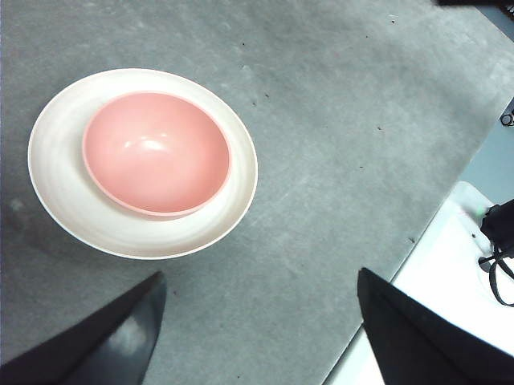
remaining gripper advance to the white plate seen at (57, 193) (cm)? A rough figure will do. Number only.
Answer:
16
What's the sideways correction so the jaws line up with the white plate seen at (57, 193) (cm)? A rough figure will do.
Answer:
16 to the left
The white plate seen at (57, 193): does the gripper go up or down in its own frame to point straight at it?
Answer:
down
